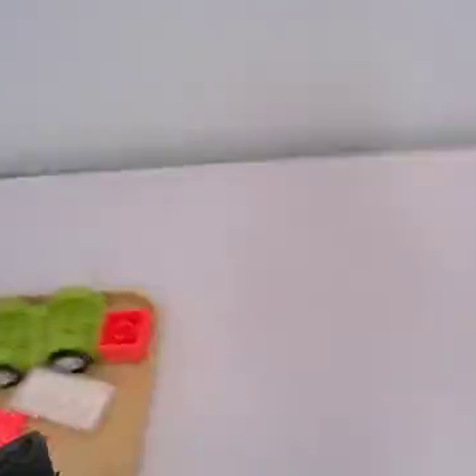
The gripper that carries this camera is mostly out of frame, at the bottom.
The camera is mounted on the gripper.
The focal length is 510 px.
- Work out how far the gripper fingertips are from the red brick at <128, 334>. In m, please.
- Approximately 0.292 m
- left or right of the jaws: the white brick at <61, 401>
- Left
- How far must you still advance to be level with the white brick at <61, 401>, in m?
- Approximately 0.197 m
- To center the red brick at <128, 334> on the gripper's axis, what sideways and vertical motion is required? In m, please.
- 0.122 m to the left, 0.125 m down
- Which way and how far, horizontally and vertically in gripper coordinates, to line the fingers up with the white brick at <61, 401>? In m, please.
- 0.160 m to the left, 0.153 m down
